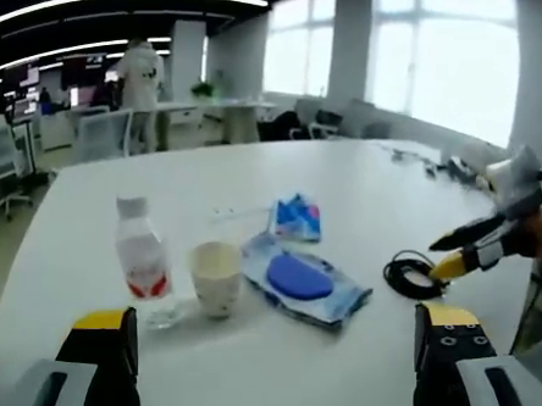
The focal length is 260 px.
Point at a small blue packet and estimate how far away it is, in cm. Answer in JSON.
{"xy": [297, 216], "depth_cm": 51.2}
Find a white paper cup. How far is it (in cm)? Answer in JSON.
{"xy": [215, 261], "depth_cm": 30.2}
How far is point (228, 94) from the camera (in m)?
5.475
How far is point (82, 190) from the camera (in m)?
0.620
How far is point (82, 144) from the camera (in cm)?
121.3
